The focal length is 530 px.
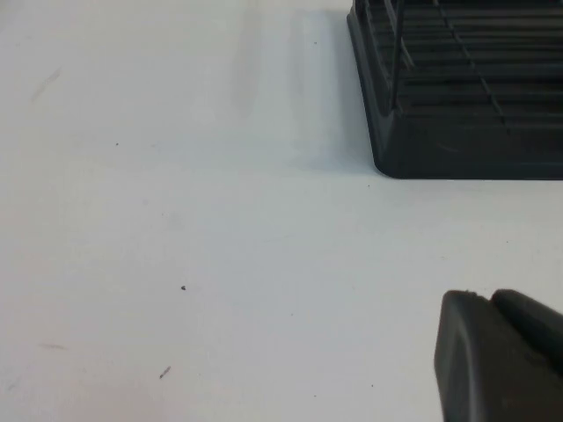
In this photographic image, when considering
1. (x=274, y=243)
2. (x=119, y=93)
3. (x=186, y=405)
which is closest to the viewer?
(x=186, y=405)

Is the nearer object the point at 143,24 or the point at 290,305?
the point at 290,305

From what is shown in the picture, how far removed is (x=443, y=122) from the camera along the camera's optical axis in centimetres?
34.1

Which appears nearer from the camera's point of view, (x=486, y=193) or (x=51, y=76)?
(x=486, y=193)

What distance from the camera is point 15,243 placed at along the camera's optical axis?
1.111 feet

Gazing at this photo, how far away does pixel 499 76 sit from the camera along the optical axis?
0.410 metres

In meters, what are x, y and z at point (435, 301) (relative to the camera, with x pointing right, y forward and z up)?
(0.084, 0.296, -0.047)

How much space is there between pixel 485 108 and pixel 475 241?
0.374ft

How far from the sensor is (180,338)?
28.1 centimetres

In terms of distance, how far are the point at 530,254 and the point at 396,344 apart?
0.333ft

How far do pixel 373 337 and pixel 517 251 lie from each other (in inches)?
4.12

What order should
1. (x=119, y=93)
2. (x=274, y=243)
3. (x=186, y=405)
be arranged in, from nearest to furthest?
(x=186, y=405) < (x=274, y=243) < (x=119, y=93)

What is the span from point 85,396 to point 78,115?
9.81 inches

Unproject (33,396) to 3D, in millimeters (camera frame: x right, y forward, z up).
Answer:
(-122, 263, -88)

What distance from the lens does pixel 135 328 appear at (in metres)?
0.288

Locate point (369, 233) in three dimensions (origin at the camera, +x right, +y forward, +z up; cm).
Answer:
(5.2, 32.7, -1.1)

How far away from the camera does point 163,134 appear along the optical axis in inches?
16.19

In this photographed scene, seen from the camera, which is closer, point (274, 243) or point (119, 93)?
point (274, 243)

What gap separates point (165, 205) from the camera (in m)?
0.355

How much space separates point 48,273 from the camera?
0.319 meters

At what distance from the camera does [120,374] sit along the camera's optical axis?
269 millimetres

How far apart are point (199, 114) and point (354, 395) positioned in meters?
0.261

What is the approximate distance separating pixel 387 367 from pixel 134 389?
0.407 ft
